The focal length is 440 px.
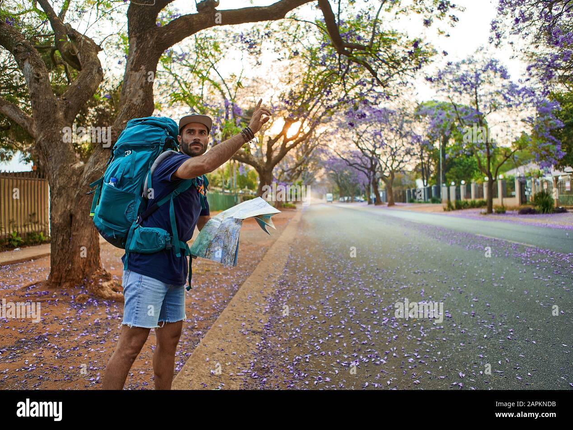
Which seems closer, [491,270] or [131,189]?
[131,189]

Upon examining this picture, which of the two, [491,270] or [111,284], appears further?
[491,270]

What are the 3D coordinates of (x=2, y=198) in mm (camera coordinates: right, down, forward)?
(-7241, -430, 11113)

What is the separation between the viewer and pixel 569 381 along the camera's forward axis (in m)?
3.06

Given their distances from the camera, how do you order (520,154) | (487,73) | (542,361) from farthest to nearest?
(520,154)
(487,73)
(542,361)

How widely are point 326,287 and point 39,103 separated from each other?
4993 mm

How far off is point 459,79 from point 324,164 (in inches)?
1507

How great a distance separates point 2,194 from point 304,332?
1008 cm

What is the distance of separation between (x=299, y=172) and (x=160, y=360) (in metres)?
40.0

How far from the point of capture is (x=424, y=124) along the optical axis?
36.0 m

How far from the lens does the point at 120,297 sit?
19.5ft

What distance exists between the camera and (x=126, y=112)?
580 cm

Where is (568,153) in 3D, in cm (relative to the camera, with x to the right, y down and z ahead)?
(1865, -408, 2878)

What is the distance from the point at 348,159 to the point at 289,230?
41582mm

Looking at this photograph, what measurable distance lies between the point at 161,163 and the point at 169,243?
1.47 feet

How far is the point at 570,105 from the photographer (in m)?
22.1

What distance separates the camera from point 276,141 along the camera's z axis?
77.9ft

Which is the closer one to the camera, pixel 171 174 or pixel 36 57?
pixel 171 174

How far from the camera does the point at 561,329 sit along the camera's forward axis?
4.25m

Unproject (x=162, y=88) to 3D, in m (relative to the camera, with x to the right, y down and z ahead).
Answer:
(-4.81, -4.91, 16.89)

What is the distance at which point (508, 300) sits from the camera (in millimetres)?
5458

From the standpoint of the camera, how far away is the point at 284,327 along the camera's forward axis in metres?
4.93

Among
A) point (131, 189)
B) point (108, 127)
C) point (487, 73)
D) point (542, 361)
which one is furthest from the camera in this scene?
point (487, 73)
